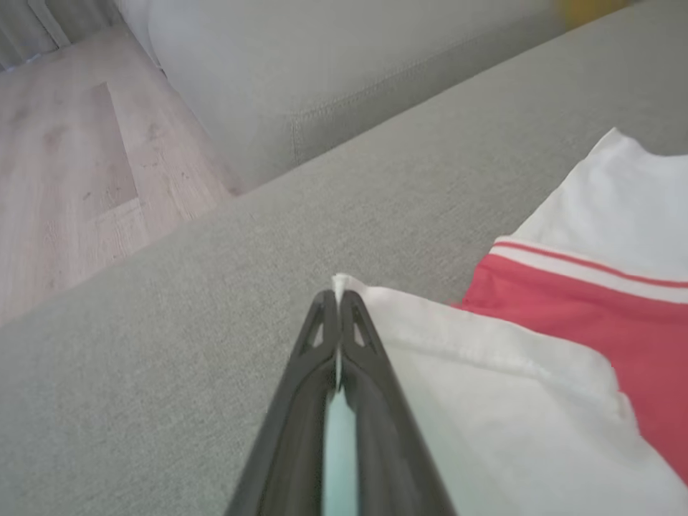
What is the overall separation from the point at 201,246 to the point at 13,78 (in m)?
3.020

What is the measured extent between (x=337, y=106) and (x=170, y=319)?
1.145ft

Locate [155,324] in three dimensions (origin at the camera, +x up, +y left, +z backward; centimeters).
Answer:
(-4.1, 11.7, -21.2)

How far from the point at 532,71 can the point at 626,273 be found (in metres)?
0.254

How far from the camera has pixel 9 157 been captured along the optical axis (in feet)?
4.425

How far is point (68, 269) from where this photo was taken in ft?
2.760

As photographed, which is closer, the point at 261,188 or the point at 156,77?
the point at 261,188

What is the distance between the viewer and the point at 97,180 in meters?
1.090

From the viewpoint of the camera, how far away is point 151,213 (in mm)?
925

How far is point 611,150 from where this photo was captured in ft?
0.726

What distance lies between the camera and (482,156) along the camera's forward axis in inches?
9.94

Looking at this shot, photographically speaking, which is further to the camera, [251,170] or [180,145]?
[180,145]

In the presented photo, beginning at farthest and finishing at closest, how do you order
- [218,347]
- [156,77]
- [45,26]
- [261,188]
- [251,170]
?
[45,26] → [156,77] → [251,170] → [261,188] → [218,347]

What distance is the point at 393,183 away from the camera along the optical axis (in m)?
0.255

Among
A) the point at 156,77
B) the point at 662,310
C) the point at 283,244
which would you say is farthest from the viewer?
the point at 156,77

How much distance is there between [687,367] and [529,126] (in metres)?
0.194

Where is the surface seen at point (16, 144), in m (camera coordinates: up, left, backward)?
(0.486, 1.392, -1.421)

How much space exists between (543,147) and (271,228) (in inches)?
7.79

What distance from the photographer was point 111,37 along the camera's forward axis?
7.547 feet

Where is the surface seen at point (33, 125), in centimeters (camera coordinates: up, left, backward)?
(61.1, 142.0, -153.6)

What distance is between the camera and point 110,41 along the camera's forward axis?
7.408 ft

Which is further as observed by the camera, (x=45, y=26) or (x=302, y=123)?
(x=45, y=26)

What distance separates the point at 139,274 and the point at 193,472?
161 millimetres
